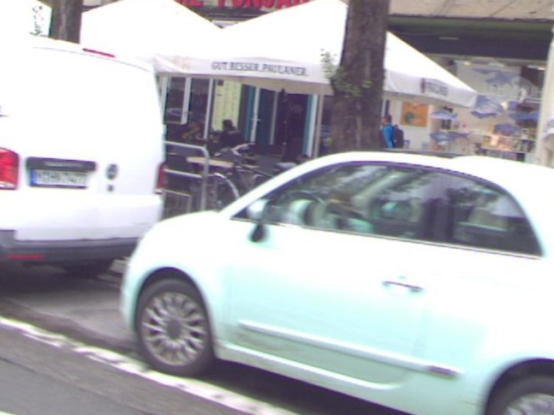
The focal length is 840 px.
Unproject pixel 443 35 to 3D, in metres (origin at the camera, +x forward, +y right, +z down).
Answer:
(16.79, 3.39, -3.36)

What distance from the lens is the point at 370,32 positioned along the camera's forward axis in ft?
34.1

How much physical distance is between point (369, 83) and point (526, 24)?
18.6 ft

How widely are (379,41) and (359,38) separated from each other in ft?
0.86

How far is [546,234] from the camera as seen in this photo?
402cm

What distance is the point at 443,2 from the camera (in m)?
16.9

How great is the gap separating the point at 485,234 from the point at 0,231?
11.5 feet

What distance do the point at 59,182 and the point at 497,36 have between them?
1181cm

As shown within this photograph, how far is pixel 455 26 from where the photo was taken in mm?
16171

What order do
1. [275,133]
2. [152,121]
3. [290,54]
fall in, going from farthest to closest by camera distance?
1. [275,133]
2. [290,54]
3. [152,121]

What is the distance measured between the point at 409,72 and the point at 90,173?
644 centimetres

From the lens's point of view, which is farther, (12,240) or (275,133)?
(275,133)

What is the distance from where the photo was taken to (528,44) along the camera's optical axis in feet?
50.3

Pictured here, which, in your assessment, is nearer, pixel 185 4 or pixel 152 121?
pixel 152 121

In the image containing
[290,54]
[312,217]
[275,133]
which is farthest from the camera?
[275,133]

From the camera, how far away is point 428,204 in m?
4.68

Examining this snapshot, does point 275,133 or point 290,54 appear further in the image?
point 275,133

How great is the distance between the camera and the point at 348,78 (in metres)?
10.5

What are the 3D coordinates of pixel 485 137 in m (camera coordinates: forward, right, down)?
(16.66, 4.16, -1.36)

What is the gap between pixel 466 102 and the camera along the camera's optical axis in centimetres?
1398

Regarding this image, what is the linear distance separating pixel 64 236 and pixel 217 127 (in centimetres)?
1349

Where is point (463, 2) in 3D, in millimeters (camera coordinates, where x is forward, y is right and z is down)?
(16575, 3763, -3964)

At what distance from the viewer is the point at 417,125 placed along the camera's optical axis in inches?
675
